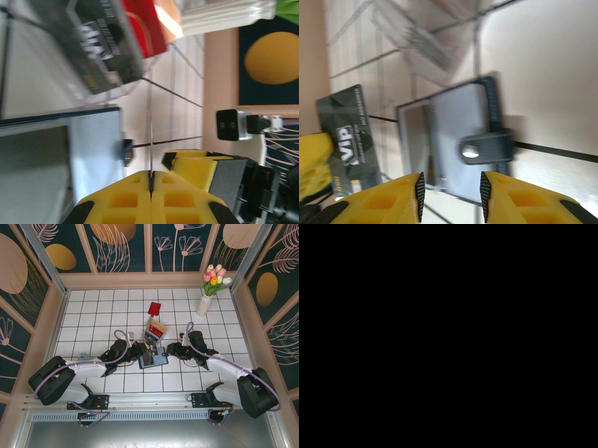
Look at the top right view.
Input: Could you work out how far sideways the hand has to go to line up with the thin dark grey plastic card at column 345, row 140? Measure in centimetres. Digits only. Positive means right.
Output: -8.1
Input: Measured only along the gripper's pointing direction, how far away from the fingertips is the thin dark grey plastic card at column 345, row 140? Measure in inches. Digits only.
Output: 2.0
